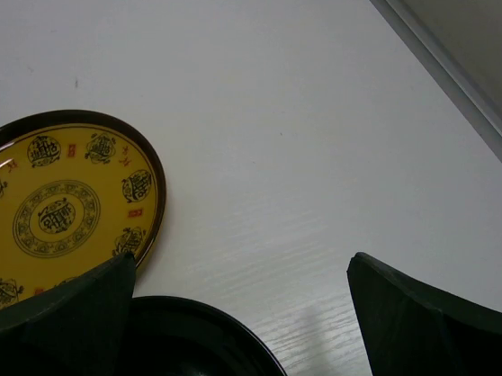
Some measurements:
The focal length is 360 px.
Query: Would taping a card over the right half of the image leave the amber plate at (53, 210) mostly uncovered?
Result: yes
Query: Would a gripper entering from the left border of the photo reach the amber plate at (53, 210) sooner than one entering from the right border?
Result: yes
